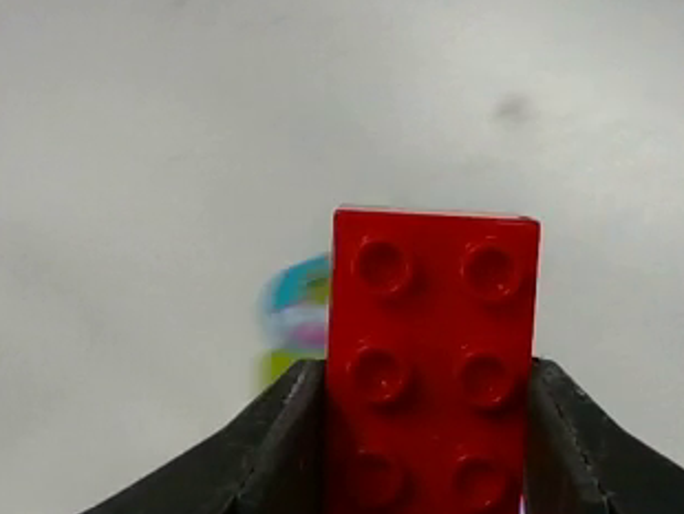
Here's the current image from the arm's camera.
What depth would a depth sensor at the camera report for the red lego brick at column 431, row 393, in inches? Round it. Digits only. -> 5
please estimate depth for the spot at column 528, row 488
Use inches. Round it. Digits only. -> 5
Please estimate how far the red lego brick at column 431, row 393 lies from the spot at column 36, row 482. Use inches. Round it. Digits only. -> 14
Depth ordering question: the spot at column 468, row 279 in front of the spot at column 435, row 124 relative to the camera? Answer yes or no. -> yes
What is the direct line distance between the spot at column 102, row 118 and the spot at column 490, row 184, in inches? Round it. Digits only. -> 8
farther from camera: the spot at column 36, row 482 than the spot at column 490, row 184? Answer yes or no. -> yes
In this photo, does the spot at column 102, row 118 lie less than 11 inches from the point the shot was taken from? Answer yes or no. -> no
